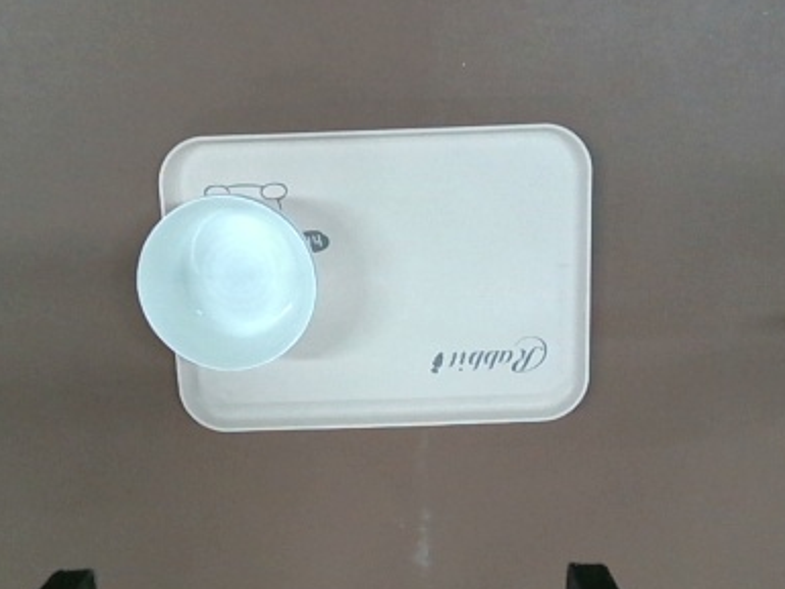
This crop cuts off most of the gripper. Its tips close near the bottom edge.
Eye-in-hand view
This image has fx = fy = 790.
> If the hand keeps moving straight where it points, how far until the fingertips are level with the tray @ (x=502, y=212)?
Close to 41.3 cm.
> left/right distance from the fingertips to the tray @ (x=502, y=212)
My estimate is 9.4 cm to the right.
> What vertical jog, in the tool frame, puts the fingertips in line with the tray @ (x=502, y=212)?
It's 7.6 cm up in the gripper's frame.
